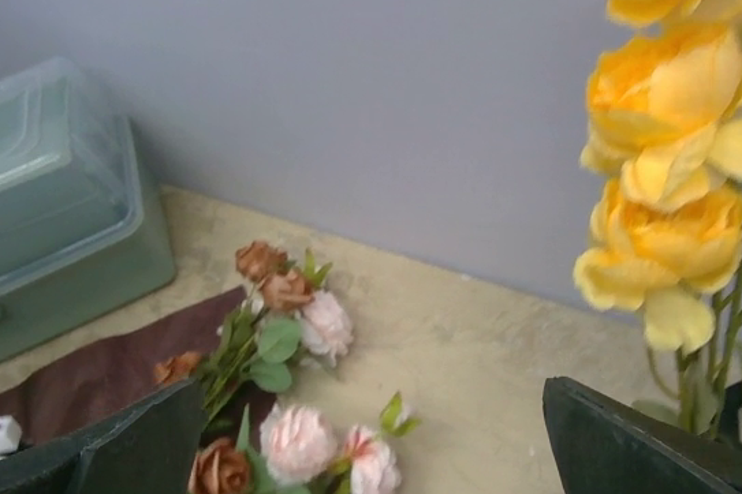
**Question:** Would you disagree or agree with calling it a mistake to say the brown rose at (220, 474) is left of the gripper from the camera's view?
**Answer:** disagree

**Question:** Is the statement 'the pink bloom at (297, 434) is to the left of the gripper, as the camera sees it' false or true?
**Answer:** true

